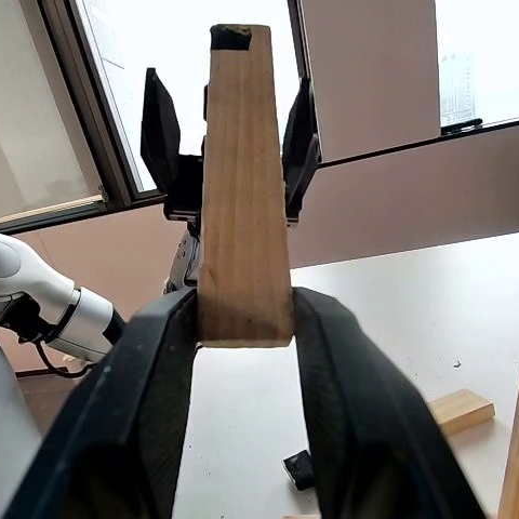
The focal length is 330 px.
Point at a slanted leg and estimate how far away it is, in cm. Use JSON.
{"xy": [241, 162], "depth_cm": 12.5}
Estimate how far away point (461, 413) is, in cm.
36.5
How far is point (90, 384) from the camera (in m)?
0.062
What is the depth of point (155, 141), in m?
0.180
